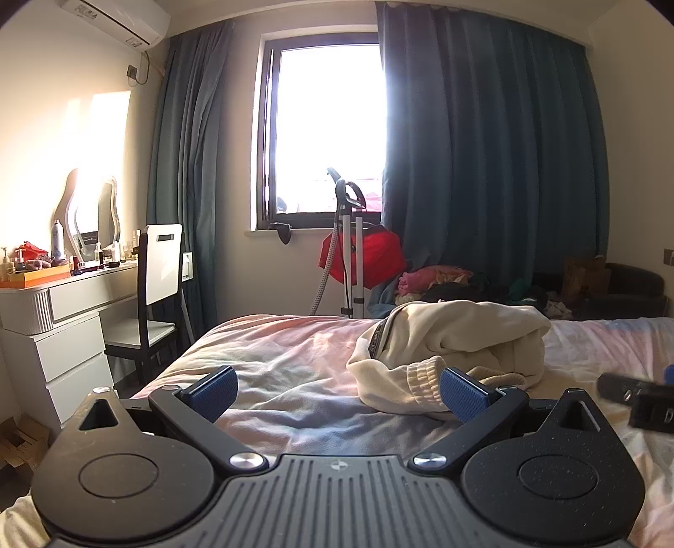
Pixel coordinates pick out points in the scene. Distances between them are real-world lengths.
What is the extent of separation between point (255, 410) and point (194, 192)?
1759 millimetres

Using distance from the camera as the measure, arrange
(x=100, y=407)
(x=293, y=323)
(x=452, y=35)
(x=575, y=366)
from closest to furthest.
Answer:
(x=100, y=407) < (x=575, y=366) < (x=293, y=323) < (x=452, y=35)

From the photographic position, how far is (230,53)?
158.9 centimetres

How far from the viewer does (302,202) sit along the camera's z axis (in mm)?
1904

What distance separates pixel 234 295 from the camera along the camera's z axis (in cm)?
192.1

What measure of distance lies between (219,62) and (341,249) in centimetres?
158.2

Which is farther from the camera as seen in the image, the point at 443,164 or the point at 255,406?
the point at 443,164

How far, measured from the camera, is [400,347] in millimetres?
464

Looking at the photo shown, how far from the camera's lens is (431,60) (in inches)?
55.86

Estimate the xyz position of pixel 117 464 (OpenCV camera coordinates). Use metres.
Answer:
(-0.049, 0.037, 0.047)

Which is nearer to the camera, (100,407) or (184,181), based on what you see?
(100,407)

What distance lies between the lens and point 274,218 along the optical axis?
74.62 inches

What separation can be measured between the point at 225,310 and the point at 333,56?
6.065 ft

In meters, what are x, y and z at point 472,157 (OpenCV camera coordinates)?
(0.737, -0.764, 1.538)

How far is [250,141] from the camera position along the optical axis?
1736 mm

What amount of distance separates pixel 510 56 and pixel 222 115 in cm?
191.4

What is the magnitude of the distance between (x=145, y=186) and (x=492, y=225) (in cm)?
218.3

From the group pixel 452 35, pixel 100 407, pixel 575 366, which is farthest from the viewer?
pixel 452 35

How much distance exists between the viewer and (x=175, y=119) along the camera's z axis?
1.599 m

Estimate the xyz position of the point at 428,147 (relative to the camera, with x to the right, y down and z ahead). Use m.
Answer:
(0.478, -0.797, 1.543)

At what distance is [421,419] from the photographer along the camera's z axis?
389 mm

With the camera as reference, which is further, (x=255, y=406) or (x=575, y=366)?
(x=575, y=366)

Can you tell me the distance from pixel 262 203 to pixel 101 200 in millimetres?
1013
